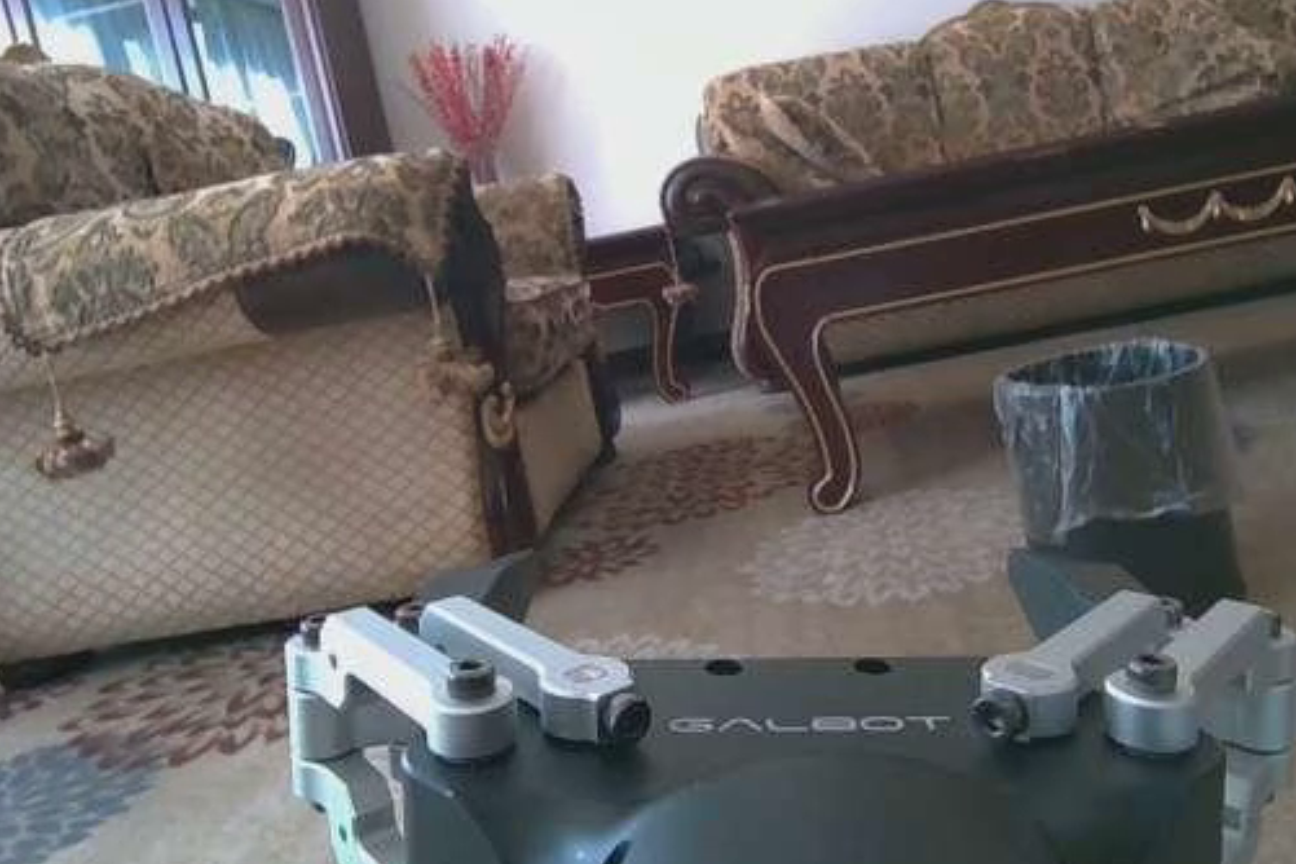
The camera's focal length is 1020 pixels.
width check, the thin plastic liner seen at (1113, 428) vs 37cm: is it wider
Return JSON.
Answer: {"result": false}
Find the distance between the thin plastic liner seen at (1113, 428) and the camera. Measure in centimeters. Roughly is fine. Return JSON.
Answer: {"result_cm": 100}
